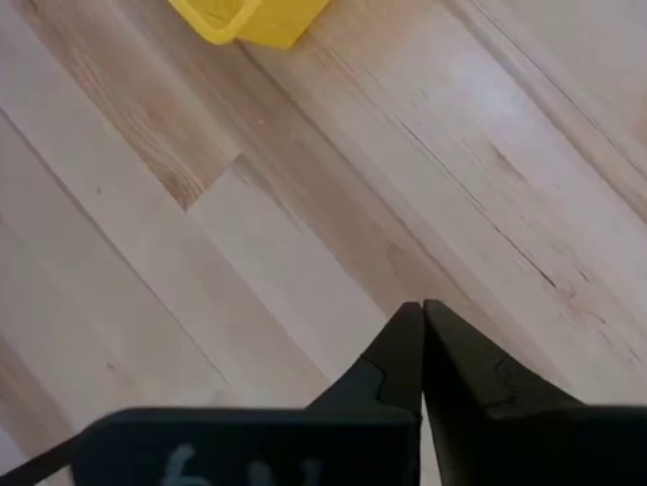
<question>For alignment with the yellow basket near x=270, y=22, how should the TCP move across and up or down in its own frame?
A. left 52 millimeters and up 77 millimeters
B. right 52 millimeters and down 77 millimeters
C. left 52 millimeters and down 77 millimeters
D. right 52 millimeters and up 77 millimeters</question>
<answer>A</answer>
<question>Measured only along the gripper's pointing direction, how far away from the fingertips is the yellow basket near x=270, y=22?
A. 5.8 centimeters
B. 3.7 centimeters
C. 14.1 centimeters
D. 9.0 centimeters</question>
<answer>D</answer>
